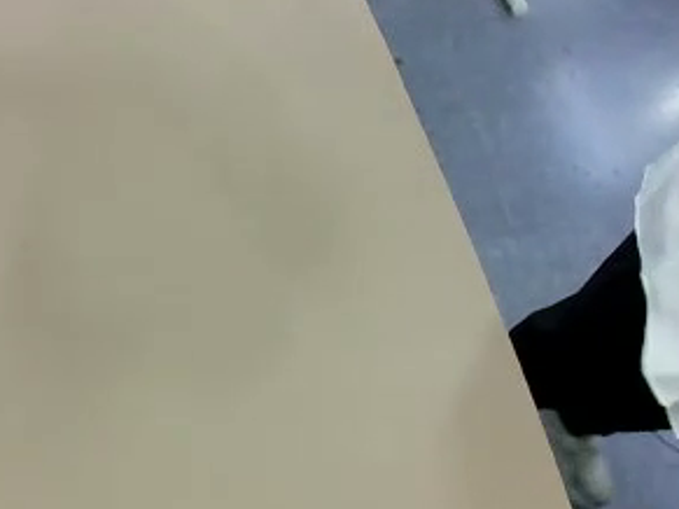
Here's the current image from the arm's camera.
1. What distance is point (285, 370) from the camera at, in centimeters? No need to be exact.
66 centimetres
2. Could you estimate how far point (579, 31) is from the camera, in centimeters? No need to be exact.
257 centimetres
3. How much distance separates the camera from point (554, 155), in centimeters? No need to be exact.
224 centimetres
